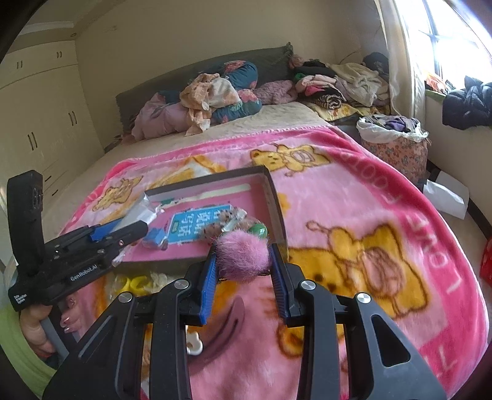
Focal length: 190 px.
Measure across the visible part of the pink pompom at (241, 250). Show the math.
Actual size ~ 3.2 cm
Opposite edges: (239, 230), (245, 280)
Apparent size = sqrt((245 - 239)**2 + (280 - 230)**2) = 50 px
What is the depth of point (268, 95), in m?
1.416
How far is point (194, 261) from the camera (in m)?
0.228
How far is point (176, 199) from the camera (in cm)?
42.9
